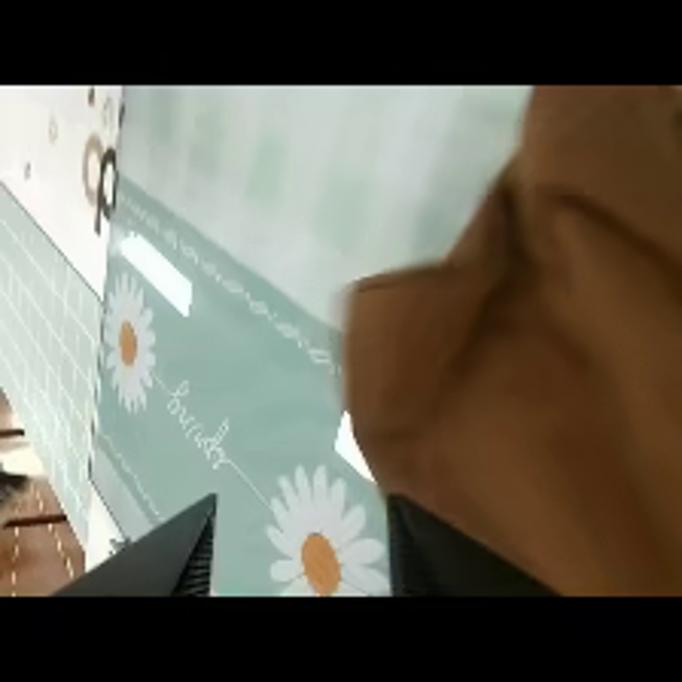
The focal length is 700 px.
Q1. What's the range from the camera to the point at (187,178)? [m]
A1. roughly 0.51 m

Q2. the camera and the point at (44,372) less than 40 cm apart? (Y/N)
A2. N

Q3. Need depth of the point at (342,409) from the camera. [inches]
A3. roughly 15 in

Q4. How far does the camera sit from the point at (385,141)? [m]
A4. roughly 0.33 m

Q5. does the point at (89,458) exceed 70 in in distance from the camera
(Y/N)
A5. N

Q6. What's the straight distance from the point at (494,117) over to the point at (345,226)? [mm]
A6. roughly 106 mm

